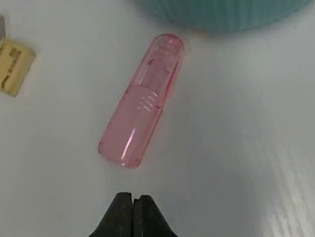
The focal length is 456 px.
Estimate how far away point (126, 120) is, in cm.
27.2
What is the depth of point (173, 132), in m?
0.274
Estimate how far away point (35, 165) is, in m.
0.291
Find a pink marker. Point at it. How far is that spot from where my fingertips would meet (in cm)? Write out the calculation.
Where the fingertips would meet: at (131, 209), depth: about 14.9 cm
Pink marker: at (142, 102), depth: about 27.1 cm
Forward = object depth - fingertip depth = 27.1 - 14.9 = 12.2 cm
Right of the fingertips: about 0.4 cm
Down from the fingertips: about -4.6 cm
Straight-line distance = sqrt(forward^2 + right^2 + down^2) = sqrt(12.2^2 + 0.4^2 + (-4.6)^2) = 13.0 cm
